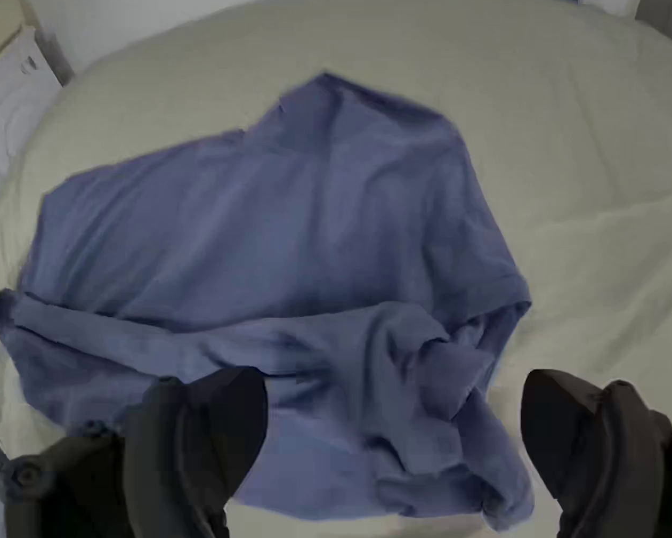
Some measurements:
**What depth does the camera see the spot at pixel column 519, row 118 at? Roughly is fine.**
238 mm

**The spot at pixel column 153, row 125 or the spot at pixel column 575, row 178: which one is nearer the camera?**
The spot at pixel column 575, row 178

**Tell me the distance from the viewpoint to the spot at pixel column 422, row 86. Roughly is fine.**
282 mm

